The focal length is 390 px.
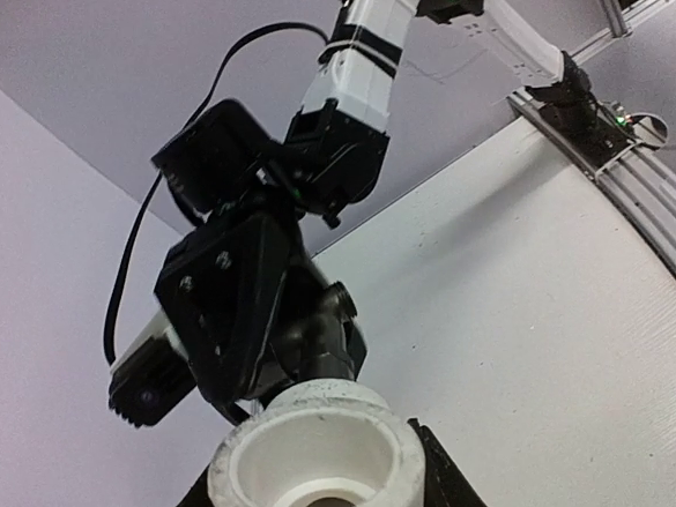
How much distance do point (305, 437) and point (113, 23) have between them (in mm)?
762

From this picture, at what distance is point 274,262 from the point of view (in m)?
0.154

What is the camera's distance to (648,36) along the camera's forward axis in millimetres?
525

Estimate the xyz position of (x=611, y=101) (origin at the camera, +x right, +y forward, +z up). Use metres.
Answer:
(0.473, 0.529, 0.258)

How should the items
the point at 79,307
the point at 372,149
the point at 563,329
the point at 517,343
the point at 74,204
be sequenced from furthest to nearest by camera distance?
the point at 74,204
the point at 79,307
the point at 517,343
the point at 563,329
the point at 372,149

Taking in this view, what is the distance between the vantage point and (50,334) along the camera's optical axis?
495 mm

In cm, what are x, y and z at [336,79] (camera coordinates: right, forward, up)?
(-0.1, 27.1, 12.8)

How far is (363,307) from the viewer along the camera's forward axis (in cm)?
69.6

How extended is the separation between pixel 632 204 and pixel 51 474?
871 mm

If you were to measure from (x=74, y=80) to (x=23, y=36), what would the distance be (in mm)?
155

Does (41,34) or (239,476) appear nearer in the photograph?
(239,476)

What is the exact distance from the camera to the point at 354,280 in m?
0.757

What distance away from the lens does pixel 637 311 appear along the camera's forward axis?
0.365 metres

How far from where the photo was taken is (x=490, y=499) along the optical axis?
0.364m

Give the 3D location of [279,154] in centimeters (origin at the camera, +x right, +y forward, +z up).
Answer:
(-3.9, 25.3, 6.6)

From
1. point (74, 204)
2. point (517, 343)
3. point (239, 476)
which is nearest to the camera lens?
point (239, 476)

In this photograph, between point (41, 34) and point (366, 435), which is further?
point (41, 34)

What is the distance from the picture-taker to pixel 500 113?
2.335 feet

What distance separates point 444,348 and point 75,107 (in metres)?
0.813

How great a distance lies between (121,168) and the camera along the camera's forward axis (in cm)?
74.6

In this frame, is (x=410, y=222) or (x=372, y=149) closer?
(x=372, y=149)

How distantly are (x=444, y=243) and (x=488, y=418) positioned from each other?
31.3cm

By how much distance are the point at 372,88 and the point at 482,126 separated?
53.9 cm
